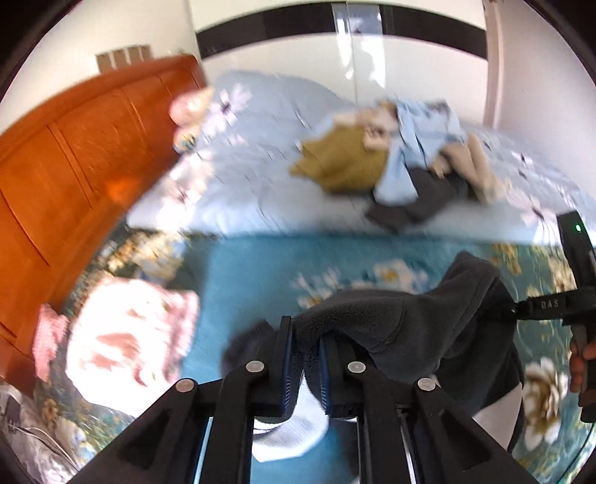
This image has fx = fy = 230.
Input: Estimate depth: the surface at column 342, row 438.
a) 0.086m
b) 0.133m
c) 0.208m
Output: c
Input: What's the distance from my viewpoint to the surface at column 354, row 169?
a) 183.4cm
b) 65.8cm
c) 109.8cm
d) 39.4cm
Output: d
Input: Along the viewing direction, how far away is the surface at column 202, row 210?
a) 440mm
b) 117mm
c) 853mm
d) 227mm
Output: a
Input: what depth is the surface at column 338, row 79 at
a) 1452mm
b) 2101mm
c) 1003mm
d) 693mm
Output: c
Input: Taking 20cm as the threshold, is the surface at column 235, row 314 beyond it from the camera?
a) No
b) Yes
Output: b
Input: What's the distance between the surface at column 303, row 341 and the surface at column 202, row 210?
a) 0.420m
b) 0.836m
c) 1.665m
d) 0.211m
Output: a
